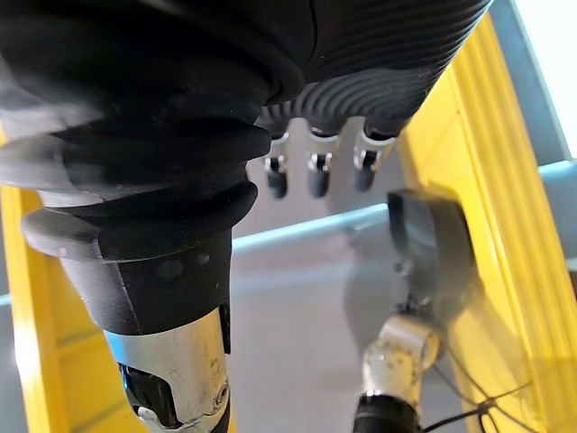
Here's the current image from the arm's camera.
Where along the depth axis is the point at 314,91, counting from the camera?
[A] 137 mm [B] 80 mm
B
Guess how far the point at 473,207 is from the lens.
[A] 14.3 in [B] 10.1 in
A
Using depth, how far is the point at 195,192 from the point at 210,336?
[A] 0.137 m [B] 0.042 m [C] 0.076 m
B
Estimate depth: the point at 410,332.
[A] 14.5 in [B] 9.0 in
A
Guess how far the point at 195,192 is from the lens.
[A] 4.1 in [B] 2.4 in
B
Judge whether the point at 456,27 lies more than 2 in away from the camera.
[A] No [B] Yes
B
